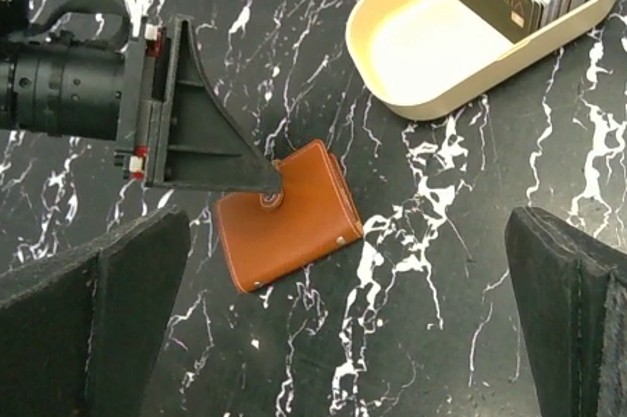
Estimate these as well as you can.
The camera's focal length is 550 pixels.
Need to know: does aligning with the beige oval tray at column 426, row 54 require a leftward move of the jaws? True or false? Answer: false
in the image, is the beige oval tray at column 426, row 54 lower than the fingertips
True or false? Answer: false
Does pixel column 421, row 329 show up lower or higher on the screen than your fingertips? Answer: lower
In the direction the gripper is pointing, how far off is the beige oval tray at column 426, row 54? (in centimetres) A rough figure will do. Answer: ~24 cm
